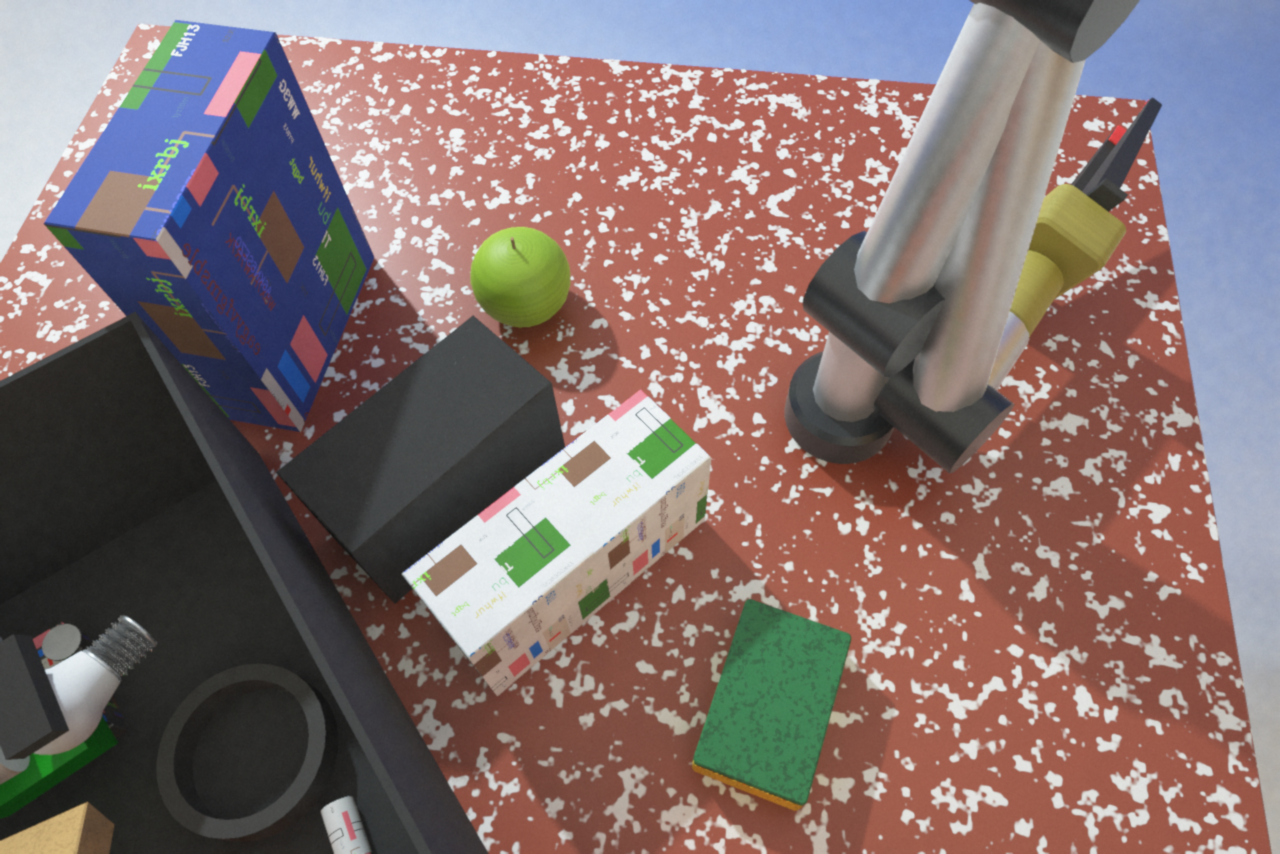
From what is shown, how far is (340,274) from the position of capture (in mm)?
667

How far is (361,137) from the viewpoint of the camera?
781 mm

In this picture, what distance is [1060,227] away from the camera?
57.3cm

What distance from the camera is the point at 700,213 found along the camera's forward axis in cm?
73.3

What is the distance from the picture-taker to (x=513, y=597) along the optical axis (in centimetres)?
49.0

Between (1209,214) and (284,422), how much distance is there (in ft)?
4.846

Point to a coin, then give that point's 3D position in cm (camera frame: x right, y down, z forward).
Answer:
(62, 642), at (-34.3, 12.8, 54.7)

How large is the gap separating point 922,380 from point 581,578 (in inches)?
9.13

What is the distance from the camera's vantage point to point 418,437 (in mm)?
539

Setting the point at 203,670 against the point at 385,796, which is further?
the point at 203,670

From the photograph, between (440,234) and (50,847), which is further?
(440,234)

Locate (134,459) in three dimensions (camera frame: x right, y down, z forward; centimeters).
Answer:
(-31.1, 2.0, 56.6)

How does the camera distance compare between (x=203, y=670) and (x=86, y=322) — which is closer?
(x=203, y=670)

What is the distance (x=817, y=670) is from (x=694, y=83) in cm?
52.0

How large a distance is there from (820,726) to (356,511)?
0.941 ft

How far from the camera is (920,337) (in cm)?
51.4

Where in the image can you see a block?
[26,700]

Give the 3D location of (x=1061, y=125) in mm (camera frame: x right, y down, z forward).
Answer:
(188, -135, 411)

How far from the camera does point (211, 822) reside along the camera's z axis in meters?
0.504
